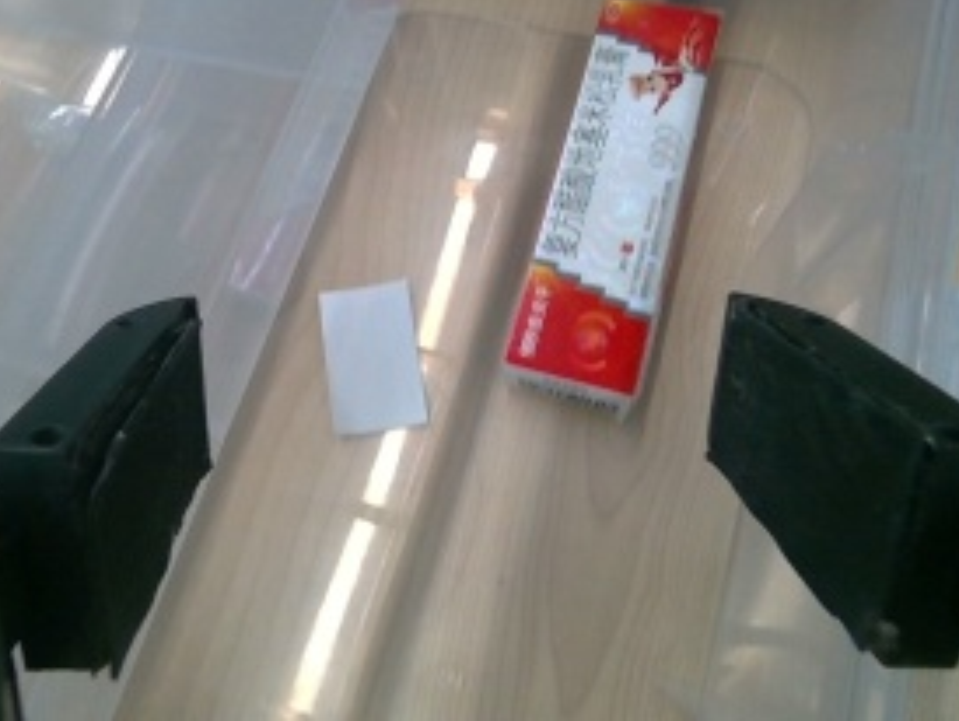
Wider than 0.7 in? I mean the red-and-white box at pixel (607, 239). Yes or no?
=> Yes
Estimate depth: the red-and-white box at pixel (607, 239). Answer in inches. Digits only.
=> 9.3
